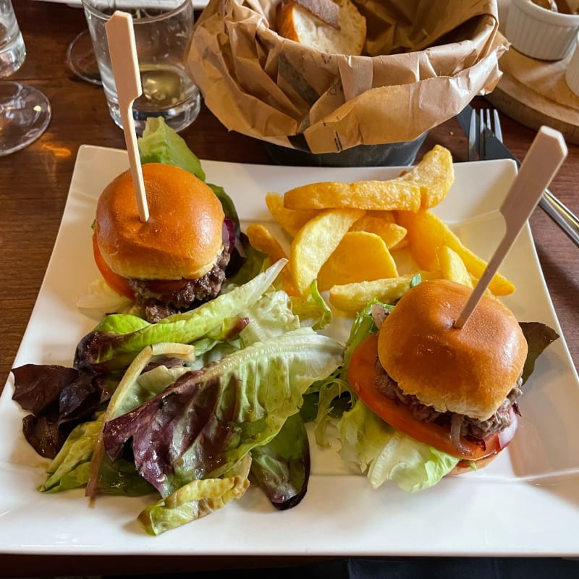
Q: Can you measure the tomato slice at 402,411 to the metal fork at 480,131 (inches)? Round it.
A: 9 inches.
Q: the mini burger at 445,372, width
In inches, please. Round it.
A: 3 inches.
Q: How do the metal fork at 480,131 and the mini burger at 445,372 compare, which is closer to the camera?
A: The mini burger.
